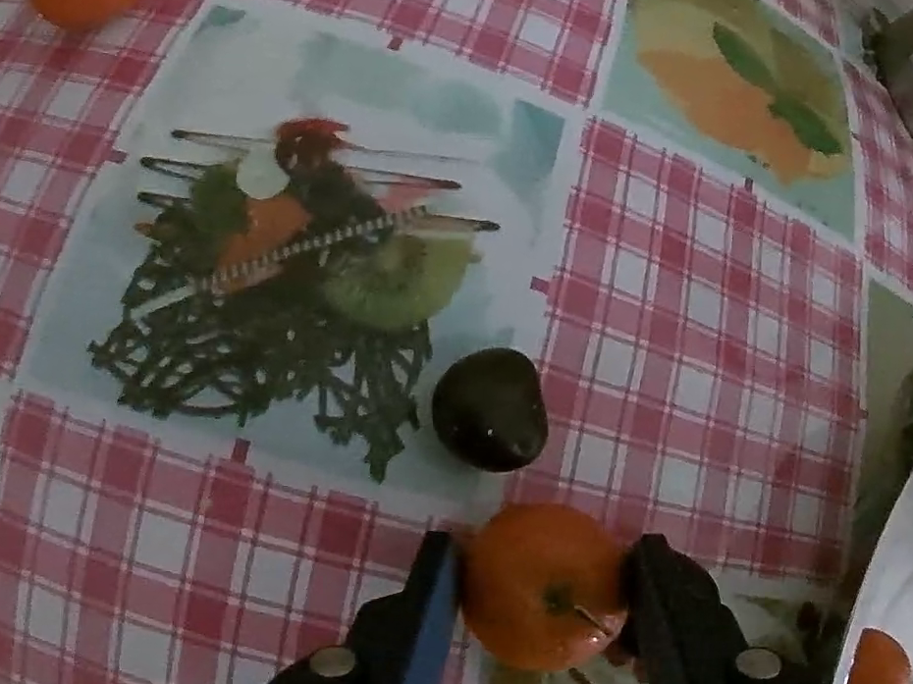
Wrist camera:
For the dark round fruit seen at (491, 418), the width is 24 mm.
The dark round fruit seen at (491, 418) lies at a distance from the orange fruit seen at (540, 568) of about 32 mm.
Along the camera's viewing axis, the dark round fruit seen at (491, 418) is 123 mm out.
